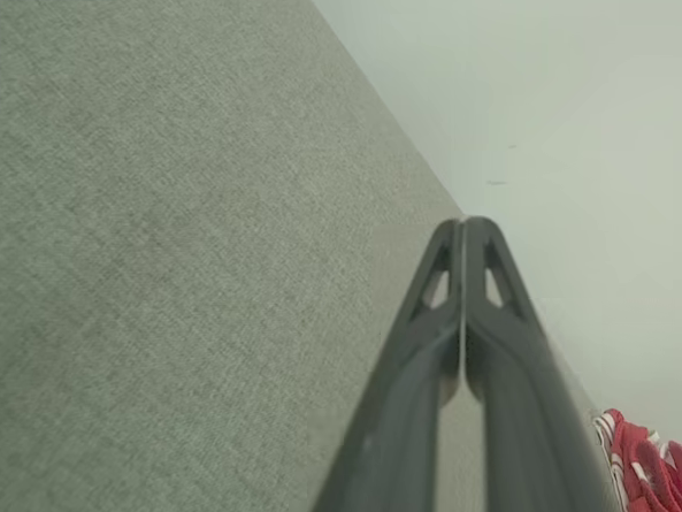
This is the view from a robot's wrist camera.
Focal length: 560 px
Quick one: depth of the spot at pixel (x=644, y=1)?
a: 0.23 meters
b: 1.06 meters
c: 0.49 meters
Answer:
c
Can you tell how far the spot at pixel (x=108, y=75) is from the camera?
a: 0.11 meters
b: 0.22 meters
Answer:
b
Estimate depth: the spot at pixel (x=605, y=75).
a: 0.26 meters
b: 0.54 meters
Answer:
b
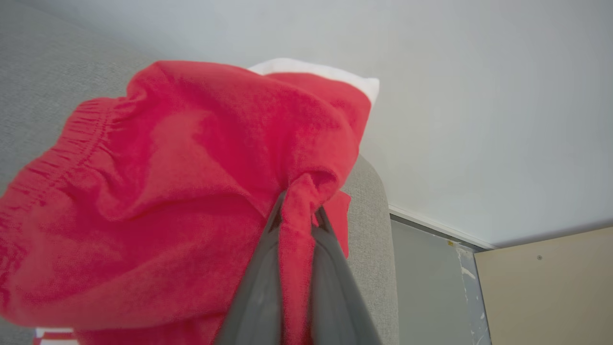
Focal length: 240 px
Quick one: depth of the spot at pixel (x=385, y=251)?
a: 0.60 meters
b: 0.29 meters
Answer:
b
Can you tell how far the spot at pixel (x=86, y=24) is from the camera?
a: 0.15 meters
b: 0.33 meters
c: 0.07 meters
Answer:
b
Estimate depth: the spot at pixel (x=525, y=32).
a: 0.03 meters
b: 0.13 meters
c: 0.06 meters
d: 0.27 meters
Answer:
d
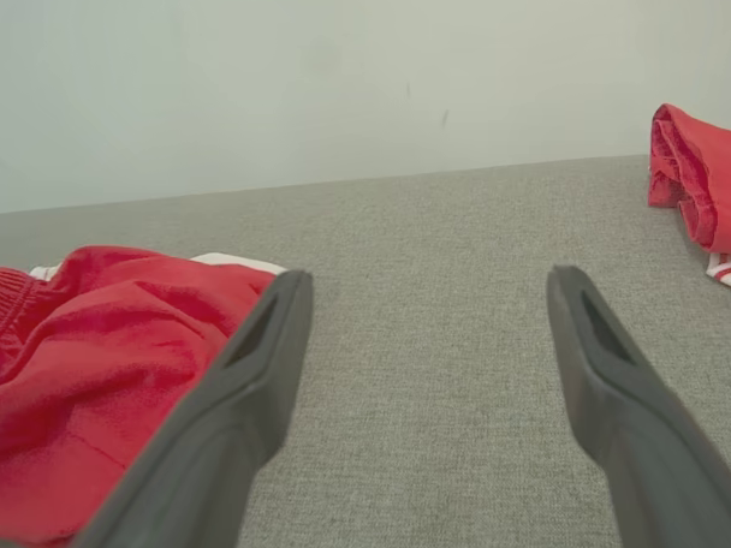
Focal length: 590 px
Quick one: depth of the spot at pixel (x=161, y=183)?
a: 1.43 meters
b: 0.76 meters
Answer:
b
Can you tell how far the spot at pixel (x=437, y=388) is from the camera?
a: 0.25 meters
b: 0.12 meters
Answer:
a
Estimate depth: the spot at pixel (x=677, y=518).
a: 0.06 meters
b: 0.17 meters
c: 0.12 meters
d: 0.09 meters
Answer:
a
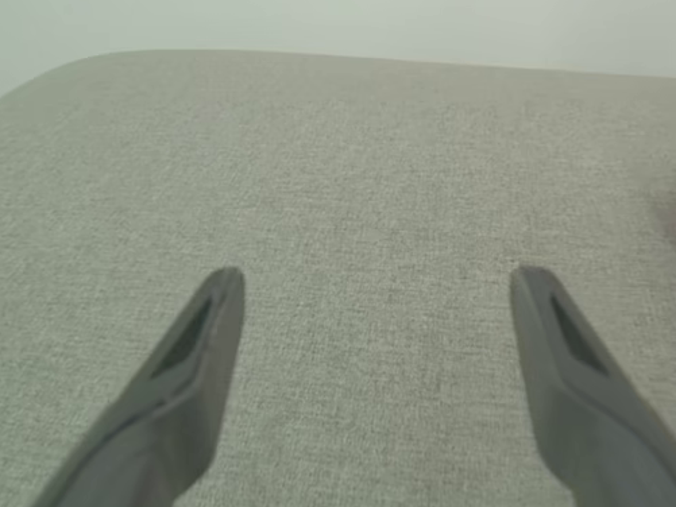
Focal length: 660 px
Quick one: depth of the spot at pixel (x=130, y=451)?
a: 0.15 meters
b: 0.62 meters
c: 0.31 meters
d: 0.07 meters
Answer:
d
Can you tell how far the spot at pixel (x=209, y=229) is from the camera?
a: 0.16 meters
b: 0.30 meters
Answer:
b
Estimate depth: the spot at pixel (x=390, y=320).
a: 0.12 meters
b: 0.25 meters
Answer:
b
